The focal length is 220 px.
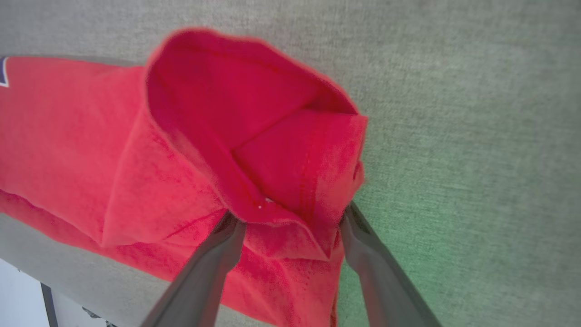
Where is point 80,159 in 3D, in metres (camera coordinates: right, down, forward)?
(-0.128, -0.001, 0.130)

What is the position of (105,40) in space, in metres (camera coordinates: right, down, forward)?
(-0.108, -0.071, 0.124)

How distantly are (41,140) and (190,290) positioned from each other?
0.538ft

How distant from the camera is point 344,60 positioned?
3.66 inches

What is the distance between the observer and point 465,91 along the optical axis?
0.273 feet

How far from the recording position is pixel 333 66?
0.094 meters

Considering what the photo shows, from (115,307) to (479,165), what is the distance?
0.267 meters

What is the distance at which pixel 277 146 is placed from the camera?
9.5cm

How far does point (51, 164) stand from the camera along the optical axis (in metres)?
0.139

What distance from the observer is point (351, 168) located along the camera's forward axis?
8.7 centimetres

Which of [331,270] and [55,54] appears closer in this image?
[331,270]

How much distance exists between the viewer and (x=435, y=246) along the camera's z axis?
93mm

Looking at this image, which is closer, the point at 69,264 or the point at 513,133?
the point at 513,133

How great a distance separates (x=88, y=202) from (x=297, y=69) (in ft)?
0.492

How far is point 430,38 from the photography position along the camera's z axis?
3.32 inches

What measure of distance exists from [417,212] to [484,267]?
0.117 feet

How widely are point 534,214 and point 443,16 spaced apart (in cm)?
8.4

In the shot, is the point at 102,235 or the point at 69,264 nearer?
the point at 102,235

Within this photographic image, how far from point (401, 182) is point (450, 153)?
2.2 centimetres

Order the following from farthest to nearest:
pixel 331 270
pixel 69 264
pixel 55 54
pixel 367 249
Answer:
pixel 69 264
pixel 55 54
pixel 331 270
pixel 367 249

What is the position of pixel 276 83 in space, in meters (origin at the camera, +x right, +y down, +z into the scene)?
(-0.006, -0.031, 0.090)

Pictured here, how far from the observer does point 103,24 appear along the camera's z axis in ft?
0.404

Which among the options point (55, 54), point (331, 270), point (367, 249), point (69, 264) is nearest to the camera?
point (367, 249)
